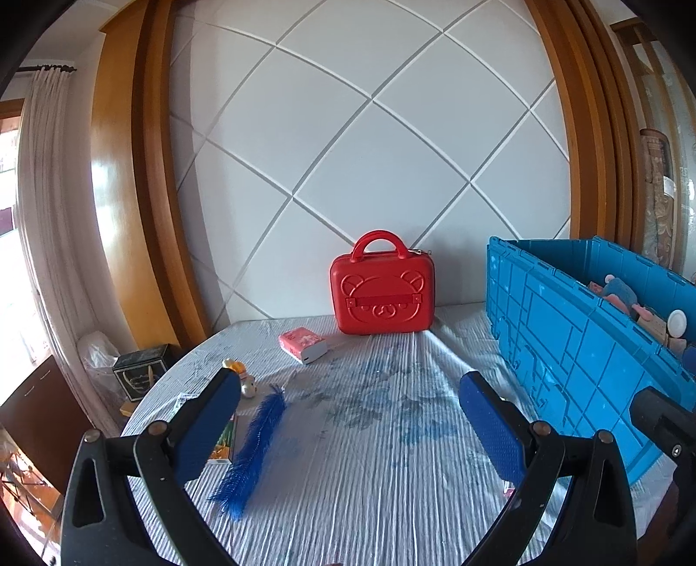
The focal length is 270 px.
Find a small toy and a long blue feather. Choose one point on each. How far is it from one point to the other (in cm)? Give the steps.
Small toy: pixel (300, 342), depth ≈ 71.6 cm
Long blue feather: pixel (240, 480), depth ≈ 35.4 cm
Gap across the image ≈ 19.9 cm
Depth gap = 71.6 - 35.4 = 36.2 cm
Straight-line distance = sqrt(gap across the image^2 + depth gap^2) = sqrt(19.9^2 + 36.2^2) = 41.3 cm
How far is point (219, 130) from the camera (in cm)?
73.5
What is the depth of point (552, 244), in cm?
54.1
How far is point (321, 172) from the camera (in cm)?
79.0
